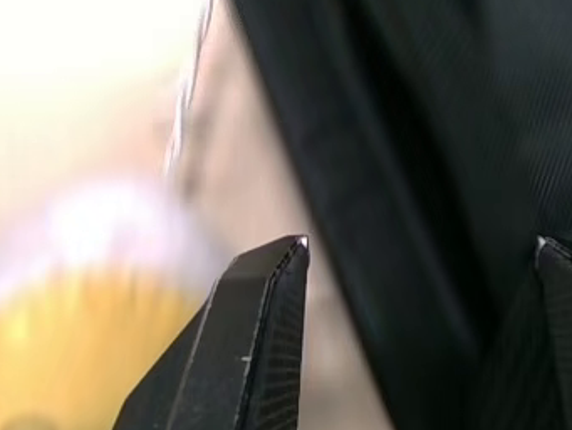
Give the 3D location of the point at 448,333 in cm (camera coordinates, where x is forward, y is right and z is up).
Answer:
(9.9, 2.5, -1.8)

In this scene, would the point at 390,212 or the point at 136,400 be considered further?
the point at 390,212

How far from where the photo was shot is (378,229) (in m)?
0.105

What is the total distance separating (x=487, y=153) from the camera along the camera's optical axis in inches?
3.81

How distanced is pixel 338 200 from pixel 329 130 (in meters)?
0.012

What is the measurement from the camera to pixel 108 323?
0.334 ft

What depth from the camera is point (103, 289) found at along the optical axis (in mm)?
107

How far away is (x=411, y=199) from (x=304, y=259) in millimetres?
22

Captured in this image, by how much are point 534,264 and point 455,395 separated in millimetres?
23

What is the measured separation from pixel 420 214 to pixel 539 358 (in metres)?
0.029

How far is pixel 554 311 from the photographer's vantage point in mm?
84

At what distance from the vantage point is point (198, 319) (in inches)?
2.99

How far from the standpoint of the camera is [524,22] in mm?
97

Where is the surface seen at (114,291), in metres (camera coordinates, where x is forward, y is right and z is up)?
(0.106, -0.026, -0.012)

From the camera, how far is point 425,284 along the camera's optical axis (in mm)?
102

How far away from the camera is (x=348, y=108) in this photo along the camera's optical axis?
0.363 feet

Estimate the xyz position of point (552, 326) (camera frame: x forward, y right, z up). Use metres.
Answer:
(0.084, 0.035, -0.015)

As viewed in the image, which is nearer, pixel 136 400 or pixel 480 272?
pixel 136 400
